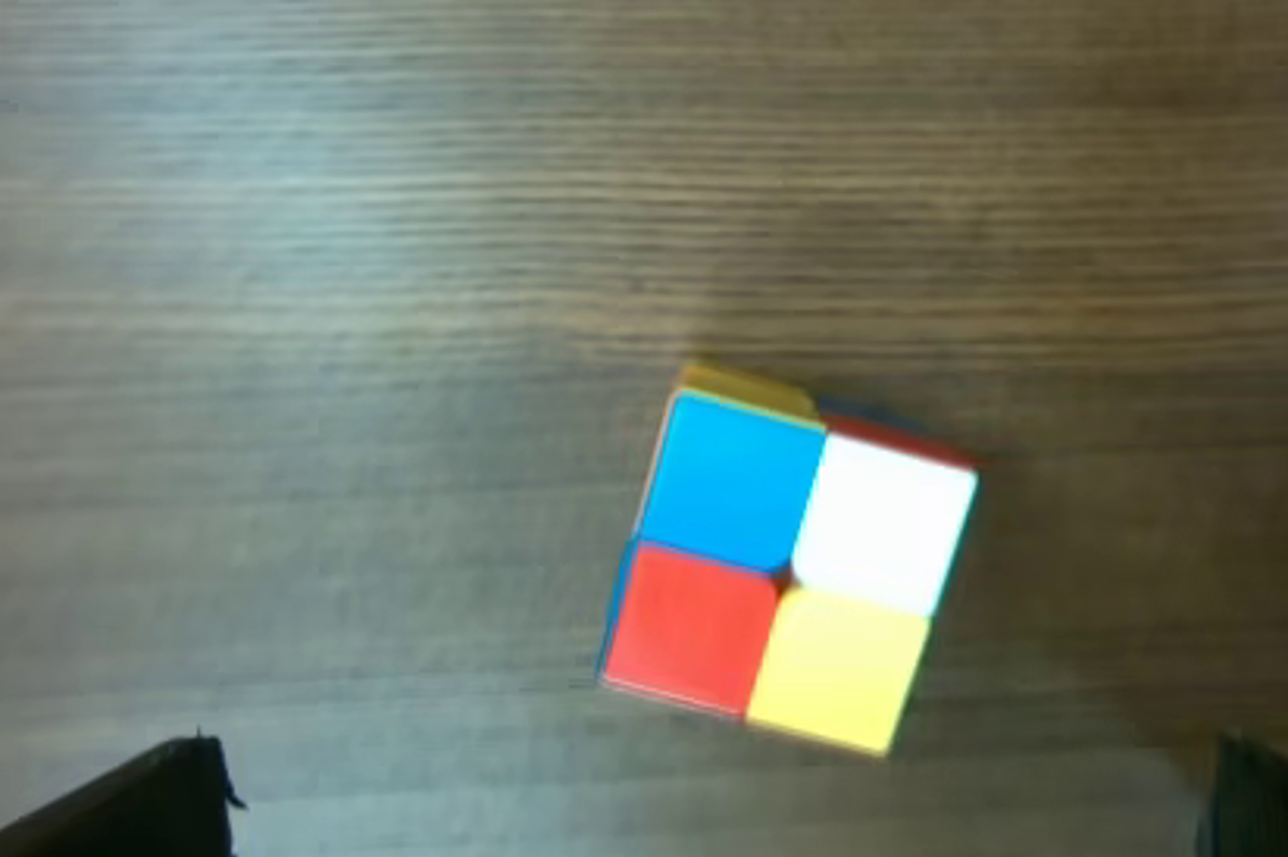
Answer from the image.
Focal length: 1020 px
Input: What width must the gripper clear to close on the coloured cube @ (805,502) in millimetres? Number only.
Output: 49
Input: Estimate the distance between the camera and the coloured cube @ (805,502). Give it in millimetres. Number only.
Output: 157
